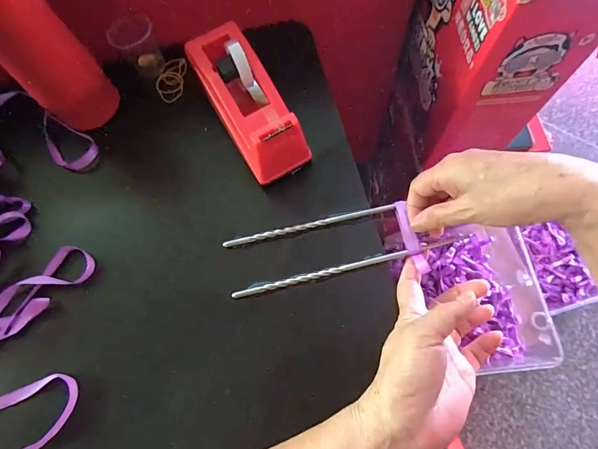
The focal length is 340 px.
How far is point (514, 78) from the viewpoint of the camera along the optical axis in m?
0.35

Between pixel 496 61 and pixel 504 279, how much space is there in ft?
1.81

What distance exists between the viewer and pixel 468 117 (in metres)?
0.39

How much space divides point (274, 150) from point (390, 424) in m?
0.23

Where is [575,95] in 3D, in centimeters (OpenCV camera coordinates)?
(107.1, -49.9, 132.6)

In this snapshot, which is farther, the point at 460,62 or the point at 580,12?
the point at 460,62

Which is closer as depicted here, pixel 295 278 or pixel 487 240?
pixel 295 278

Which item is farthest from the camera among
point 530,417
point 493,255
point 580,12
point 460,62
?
point 530,417

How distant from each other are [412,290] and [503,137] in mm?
266

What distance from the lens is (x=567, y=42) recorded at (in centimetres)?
30.9

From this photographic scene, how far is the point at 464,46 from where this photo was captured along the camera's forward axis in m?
0.35

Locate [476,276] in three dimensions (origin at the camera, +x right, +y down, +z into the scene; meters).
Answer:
(0.366, 0.106, 0.706)

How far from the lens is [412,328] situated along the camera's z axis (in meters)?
0.24

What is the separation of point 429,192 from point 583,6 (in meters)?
0.19

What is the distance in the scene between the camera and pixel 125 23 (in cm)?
37.1

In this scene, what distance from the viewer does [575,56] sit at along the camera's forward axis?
0.33m

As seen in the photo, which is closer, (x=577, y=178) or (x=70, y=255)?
(x=577, y=178)

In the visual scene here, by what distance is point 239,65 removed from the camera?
0.32m

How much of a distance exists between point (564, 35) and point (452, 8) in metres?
0.13

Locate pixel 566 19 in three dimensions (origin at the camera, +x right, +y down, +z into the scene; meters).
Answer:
(0.225, -0.172, 0.287)

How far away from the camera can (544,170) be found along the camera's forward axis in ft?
0.72

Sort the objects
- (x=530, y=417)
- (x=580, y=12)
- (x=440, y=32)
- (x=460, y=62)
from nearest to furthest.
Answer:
1. (x=580, y=12)
2. (x=460, y=62)
3. (x=440, y=32)
4. (x=530, y=417)

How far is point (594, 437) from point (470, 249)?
26.03 inches
